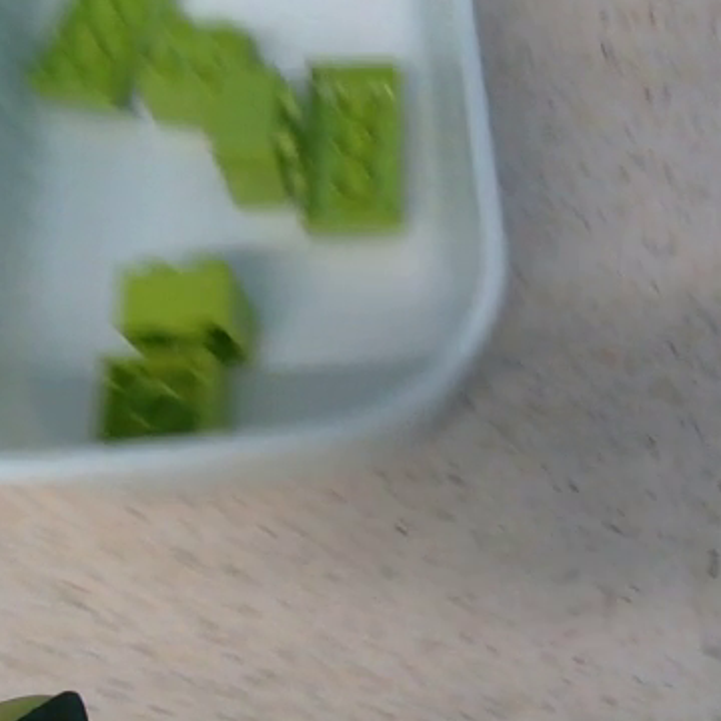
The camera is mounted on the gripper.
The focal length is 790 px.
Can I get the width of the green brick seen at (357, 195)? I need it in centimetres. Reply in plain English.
From the image, the width of the green brick seen at (357, 195) is estimated at 3.3 centimetres.
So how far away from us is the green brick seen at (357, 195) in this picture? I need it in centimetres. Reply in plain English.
The camera is separated from the green brick seen at (357, 195) by 25.1 centimetres.
